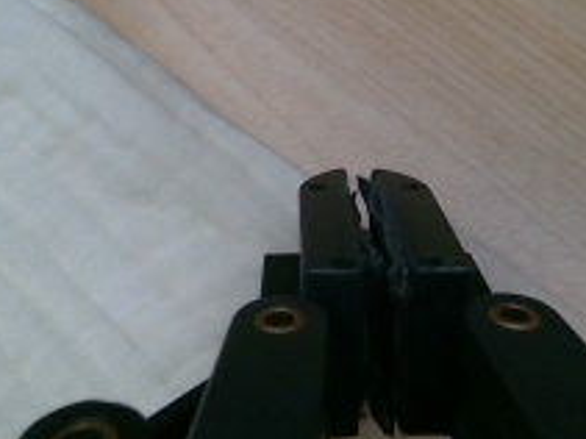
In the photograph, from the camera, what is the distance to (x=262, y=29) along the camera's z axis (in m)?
0.136

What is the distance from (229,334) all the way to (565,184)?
8.2 centimetres

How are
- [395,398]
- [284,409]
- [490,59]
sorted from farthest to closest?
[490,59] > [395,398] > [284,409]

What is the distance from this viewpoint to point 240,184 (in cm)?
12.2

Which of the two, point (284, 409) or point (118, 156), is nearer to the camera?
point (284, 409)

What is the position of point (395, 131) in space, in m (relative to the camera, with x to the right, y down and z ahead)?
(0.022, -0.018, 0.125)

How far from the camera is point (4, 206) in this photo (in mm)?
123

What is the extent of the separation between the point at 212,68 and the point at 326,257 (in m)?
0.071

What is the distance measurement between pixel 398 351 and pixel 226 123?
0.069m

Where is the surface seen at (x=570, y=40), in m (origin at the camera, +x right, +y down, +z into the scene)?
(0.062, -0.040, 0.131)

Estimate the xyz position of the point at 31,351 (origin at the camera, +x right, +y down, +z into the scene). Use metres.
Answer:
(-0.048, 0.024, 0.113)

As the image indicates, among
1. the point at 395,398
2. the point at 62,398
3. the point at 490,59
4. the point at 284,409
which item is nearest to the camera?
the point at 284,409

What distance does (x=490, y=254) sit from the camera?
0.115m

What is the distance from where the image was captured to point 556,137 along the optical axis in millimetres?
123

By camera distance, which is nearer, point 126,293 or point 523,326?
point 523,326

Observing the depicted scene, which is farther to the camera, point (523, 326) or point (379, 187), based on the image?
point (379, 187)

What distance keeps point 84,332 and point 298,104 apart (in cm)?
6.2

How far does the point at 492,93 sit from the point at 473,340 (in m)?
0.076

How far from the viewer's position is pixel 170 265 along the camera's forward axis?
0.385ft

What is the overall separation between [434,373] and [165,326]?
56 millimetres

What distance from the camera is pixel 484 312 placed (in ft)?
0.229

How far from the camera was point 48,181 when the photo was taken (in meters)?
0.125

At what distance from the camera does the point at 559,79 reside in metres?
0.127
